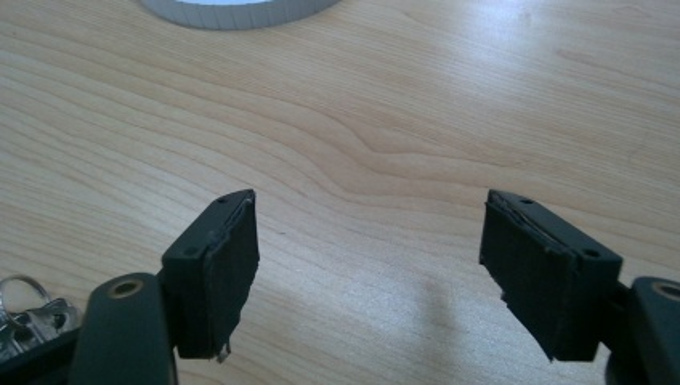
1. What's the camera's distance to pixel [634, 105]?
17.5 cm
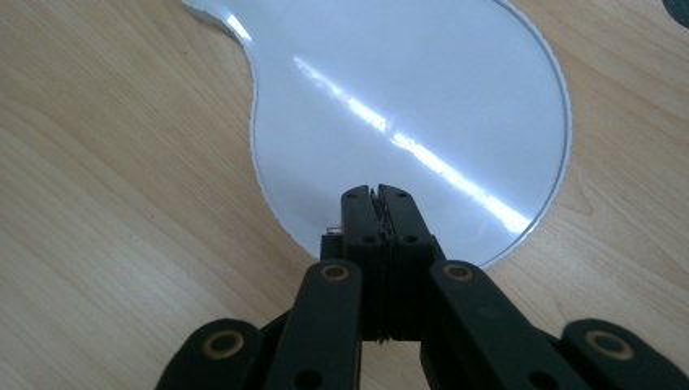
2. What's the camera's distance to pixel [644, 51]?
19.0 cm
